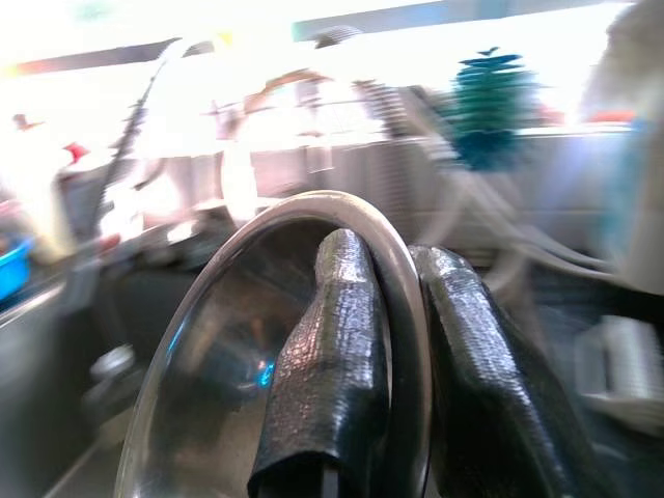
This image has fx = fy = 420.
the depth at the spot at pixel (210, 289)? about 17.0 cm
the steel bowl at (238, 364) further than 30 cm from cam
Yes or no? no
What is the direct line distance between the spot at pixel (372, 174) and the steel bowl at (238, 364)? about 32.4 cm
Which object lies further away from the lens, the spot at pixel (328, 218) or the spot at pixel (570, 194)? the spot at pixel (570, 194)
depth of the spot at pixel (409, 249) about 9.6 cm
Tell me how far into the scene the spot at pixel (372, 174) sits, measured from the camera. about 45.4 cm
Which is more close to camera, the spot at pixel (581, 105) or the spot at pixel (288, 181)? the spot at pixel (581, 105)
